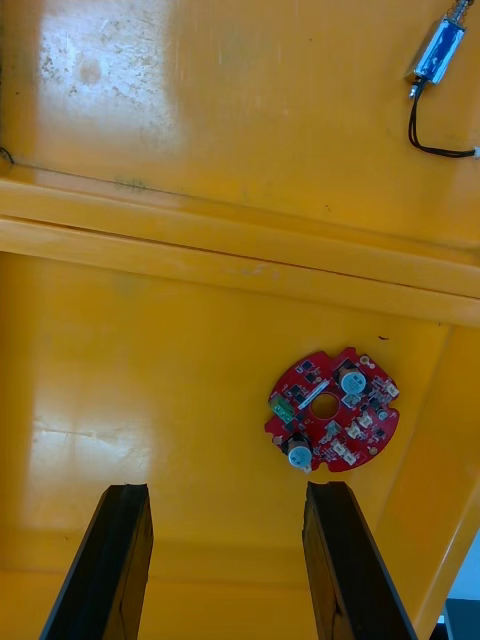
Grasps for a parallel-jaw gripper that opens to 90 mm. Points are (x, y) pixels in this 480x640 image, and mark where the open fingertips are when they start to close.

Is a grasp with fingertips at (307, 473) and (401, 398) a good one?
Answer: Yes

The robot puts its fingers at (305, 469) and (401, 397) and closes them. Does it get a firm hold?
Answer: Yes

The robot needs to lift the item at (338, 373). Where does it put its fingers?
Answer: [[313, 358], [402, 424]]

